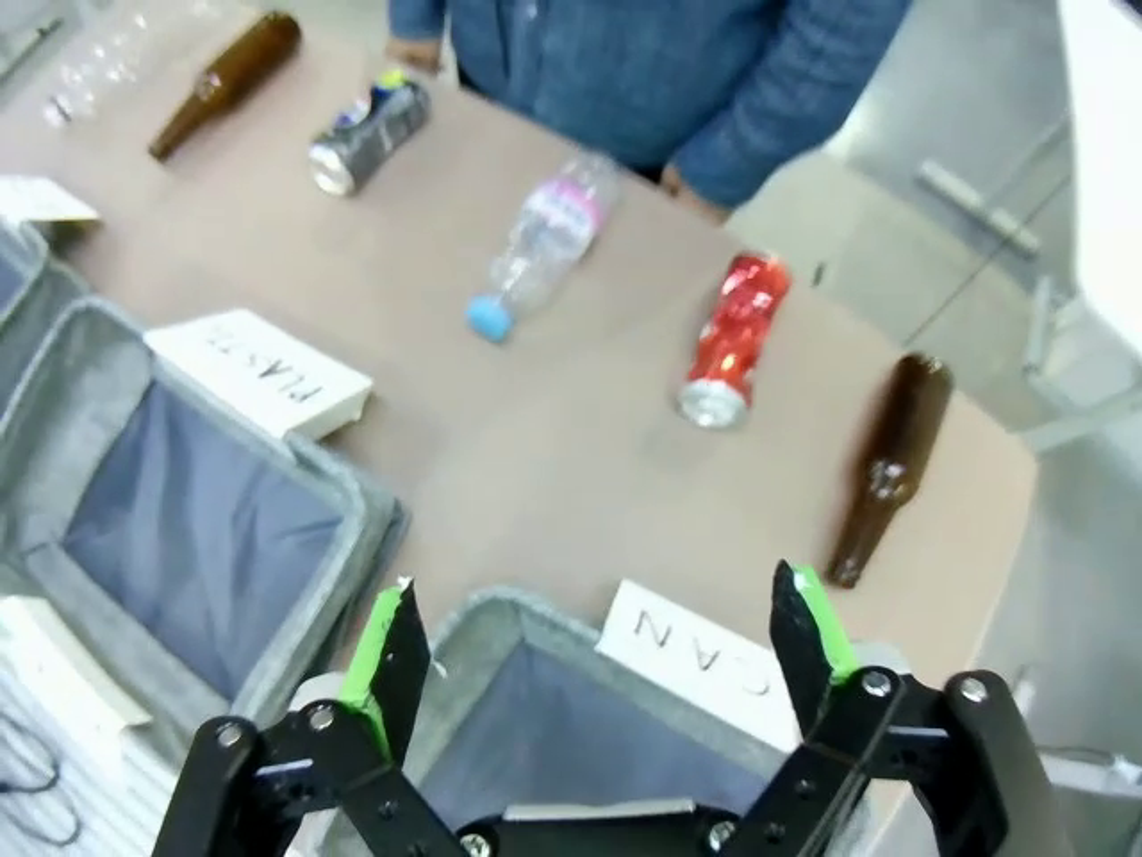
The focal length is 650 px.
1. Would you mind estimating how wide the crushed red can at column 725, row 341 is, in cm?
approximately 4.7 cm
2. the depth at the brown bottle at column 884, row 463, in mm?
approximately 436 mm
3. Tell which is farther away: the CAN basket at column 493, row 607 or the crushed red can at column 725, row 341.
the crushed red can
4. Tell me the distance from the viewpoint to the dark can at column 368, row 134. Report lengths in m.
approximately 0.472 m
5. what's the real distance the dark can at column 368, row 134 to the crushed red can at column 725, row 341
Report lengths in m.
approximately 0.328 m
